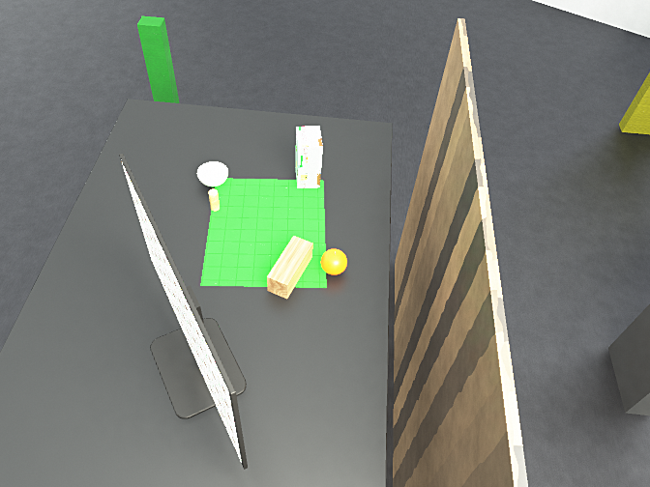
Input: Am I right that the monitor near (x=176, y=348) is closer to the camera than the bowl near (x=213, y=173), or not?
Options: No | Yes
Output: Yes
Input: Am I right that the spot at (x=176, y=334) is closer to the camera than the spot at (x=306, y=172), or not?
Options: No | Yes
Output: Yes
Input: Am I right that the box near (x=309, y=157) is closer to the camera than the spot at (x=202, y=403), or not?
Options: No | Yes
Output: No
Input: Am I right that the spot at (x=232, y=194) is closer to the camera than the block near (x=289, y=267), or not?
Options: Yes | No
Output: No
